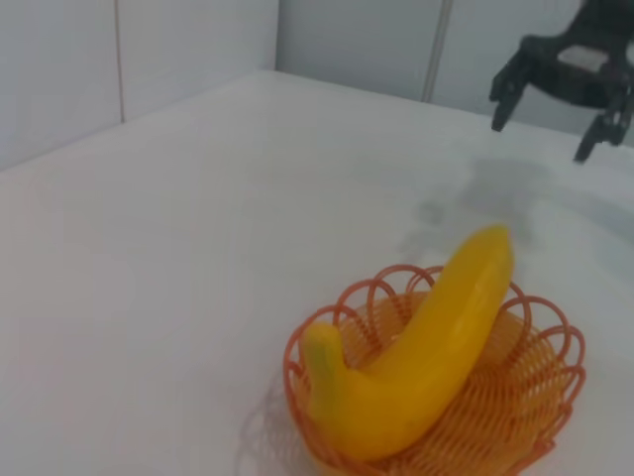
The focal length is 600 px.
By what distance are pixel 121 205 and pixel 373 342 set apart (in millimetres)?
261

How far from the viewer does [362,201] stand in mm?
546

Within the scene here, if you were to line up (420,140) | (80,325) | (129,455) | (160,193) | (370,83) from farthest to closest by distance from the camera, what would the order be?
(370,83) → (420,140) → (160,193) → (80,325) → (129,455)

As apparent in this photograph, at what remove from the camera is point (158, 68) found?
2.243 ft

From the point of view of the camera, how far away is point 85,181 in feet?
1.733

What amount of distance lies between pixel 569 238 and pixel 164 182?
355 mm

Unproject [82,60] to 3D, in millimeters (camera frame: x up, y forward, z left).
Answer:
(169, 572, 214)

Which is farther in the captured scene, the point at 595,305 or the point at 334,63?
the point at 334,63

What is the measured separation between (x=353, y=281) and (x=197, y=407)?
0.158 metres

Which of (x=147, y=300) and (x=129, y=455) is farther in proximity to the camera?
(x=147, y=300)

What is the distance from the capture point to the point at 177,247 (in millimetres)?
447

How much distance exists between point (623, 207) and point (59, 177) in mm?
526

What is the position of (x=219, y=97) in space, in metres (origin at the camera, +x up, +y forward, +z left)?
(0.185, 0.784, 0.118)

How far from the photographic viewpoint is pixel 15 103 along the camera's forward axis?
0.514 metres

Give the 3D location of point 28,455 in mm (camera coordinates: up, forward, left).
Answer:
(-97, 276, 128)

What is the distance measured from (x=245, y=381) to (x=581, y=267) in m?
0.296

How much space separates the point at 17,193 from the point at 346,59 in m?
0.581

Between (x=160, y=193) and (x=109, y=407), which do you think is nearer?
(x=109, y=407)

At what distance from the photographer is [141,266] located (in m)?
0.420

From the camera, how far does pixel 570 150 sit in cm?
72.4

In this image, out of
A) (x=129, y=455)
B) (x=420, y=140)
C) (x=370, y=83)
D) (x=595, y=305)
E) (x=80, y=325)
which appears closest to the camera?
(x=129, y=455)

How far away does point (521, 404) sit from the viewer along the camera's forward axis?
313mm

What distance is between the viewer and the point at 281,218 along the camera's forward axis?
0.502 m
